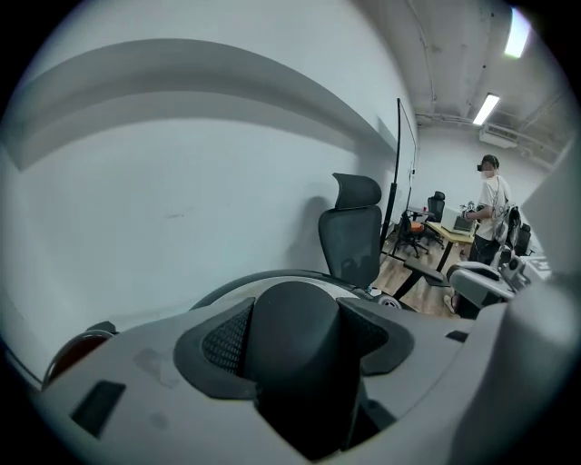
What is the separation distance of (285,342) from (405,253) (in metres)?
2.789

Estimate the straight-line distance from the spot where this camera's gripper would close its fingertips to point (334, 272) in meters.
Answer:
0.530

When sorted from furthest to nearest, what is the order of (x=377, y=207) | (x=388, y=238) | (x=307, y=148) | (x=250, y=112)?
(x=388, y=238), (x=377, y=207), (x=307, y=148), (x=250, y=112)

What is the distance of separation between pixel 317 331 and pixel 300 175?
62.3 cm

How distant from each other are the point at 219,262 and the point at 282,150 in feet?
1.657

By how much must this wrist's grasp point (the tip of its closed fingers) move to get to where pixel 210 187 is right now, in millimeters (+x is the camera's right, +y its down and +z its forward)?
(-266, -193, 274)

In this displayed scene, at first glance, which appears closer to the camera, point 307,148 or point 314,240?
point 307,148

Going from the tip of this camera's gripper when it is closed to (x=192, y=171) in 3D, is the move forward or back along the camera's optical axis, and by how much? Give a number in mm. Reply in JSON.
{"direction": "forward", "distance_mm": 222}

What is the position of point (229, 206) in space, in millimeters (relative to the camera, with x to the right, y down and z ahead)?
(-218, -87, 447)

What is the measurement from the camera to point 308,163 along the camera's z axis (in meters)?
0.614

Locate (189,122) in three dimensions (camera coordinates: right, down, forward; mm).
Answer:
(-291, -311, 271)

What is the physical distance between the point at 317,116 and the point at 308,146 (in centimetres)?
17.3

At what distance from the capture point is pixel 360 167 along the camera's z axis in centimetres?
95.7

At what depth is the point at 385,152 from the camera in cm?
114.1

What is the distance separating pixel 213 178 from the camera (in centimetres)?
38.2

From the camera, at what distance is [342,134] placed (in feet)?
2.321

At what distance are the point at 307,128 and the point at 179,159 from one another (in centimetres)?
53.0

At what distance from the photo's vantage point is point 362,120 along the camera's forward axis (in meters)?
0.567

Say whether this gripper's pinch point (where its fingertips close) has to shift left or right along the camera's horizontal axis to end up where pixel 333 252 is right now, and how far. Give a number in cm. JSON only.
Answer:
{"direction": "right", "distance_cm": 17.1}

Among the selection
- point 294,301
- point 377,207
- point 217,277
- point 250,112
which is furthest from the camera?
point 377,207

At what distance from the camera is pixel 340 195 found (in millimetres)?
525

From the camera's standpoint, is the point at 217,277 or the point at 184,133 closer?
the point at 184,133

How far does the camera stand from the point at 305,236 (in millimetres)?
766

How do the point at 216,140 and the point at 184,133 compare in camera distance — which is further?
the point at 216,140

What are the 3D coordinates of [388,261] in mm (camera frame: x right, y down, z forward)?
(1466, 447, 1815)

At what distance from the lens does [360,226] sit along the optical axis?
666 millimetres

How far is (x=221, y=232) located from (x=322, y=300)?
1.492ft
